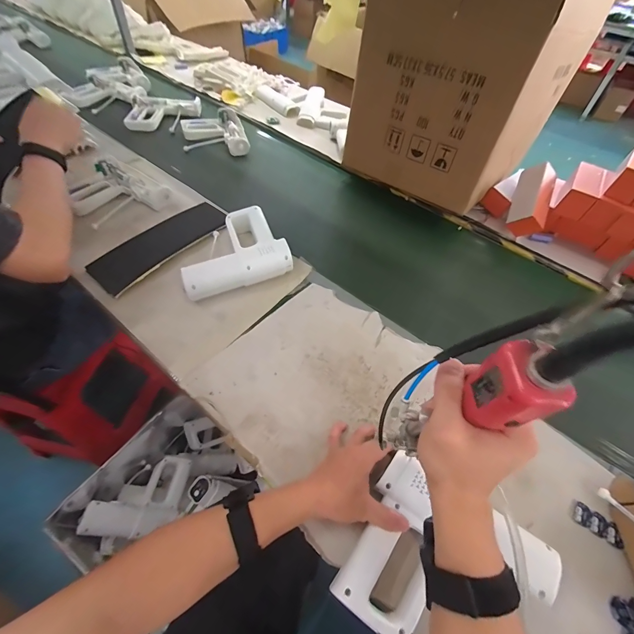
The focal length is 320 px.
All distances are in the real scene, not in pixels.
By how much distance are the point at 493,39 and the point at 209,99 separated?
96.5 cm

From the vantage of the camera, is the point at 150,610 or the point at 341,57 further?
the point at 341,57

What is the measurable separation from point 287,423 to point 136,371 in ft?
2.461

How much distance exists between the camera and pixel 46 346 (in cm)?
67.5

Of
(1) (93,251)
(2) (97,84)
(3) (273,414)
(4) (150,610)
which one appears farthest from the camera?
(2) (97,84)

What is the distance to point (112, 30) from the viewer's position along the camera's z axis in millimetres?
1589

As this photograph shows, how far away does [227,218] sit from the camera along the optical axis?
26.84 inches

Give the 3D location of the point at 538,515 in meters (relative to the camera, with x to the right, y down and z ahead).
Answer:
(0.302, 0.271, 0.430)

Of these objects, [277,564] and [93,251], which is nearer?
[277,564]

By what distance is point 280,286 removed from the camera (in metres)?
0.643

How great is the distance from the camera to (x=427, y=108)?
0.688 meters

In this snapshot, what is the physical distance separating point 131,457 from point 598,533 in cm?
96.1

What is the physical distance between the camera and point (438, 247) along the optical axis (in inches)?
33.46

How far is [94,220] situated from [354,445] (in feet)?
2.447

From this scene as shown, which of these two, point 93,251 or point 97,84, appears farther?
point 97,84

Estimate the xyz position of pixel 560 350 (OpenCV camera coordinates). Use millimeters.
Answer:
(120, 17, 156)

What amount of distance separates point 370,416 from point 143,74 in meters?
1.564

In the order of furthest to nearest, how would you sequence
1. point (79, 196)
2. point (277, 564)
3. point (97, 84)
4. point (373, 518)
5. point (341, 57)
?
1. point (341, 57)
2. point (97, 84)
3. point (79, 196)
4. point (277, 564)
5. point (373, 518)

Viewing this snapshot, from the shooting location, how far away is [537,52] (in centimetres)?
54.8

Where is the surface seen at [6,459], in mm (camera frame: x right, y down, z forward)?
(-1063, 488, 1082)

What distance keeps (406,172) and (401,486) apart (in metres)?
0.700

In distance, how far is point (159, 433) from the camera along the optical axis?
2.930 ft

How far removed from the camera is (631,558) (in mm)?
398
